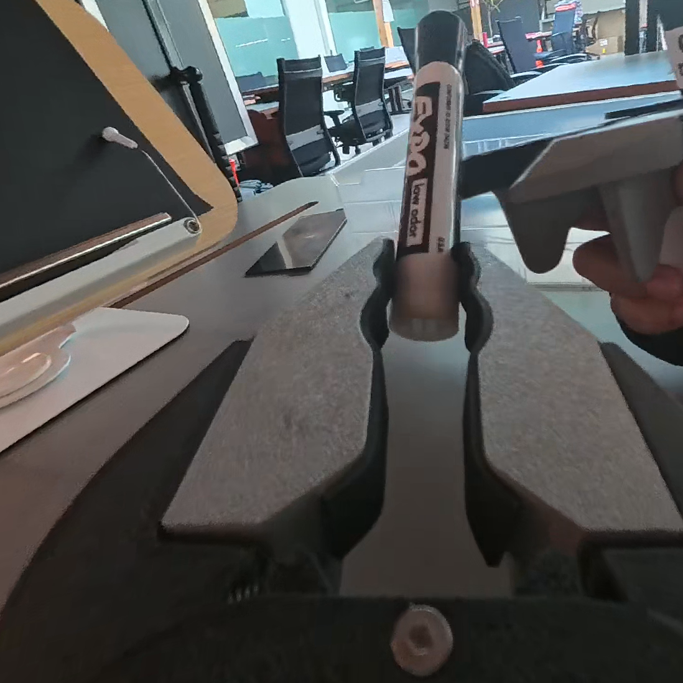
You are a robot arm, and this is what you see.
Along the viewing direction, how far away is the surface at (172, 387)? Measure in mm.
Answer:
371 mm.
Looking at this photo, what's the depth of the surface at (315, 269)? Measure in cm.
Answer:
50.2 cm.
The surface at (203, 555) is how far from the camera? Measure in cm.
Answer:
6.8 cm.
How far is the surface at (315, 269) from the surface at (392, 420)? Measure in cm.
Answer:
25.7 cm.
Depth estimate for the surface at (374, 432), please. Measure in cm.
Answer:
7.9 cm.
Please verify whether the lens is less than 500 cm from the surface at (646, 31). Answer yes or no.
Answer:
Yes.
